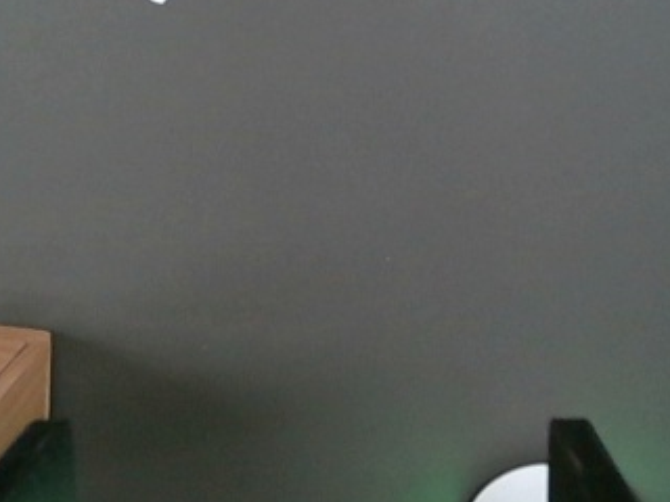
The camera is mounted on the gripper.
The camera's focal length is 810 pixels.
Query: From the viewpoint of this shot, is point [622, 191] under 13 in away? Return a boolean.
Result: false
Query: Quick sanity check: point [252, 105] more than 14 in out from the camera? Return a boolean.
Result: true
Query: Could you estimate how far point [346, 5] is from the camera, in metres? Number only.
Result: 0.620
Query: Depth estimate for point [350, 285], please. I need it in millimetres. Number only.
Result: 698
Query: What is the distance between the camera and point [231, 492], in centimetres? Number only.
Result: 76.4
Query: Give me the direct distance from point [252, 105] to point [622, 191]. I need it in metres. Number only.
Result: 0.317
